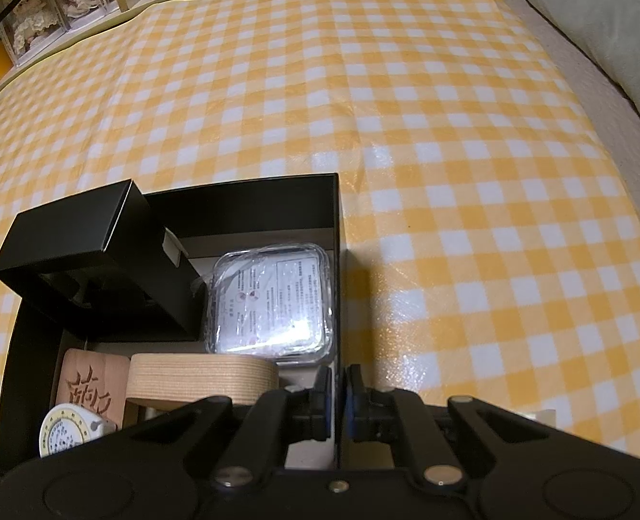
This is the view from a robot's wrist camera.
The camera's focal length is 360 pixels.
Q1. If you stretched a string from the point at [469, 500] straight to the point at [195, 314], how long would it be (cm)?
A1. 19.7 cm

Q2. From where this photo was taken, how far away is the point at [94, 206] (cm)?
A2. 15.0 cm

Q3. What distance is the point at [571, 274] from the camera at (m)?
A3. 0.210 m

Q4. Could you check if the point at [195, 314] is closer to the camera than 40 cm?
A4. Yes

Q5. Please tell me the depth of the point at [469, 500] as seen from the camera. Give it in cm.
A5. 4.8 cm

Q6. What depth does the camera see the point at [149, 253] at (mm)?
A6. 168 mm

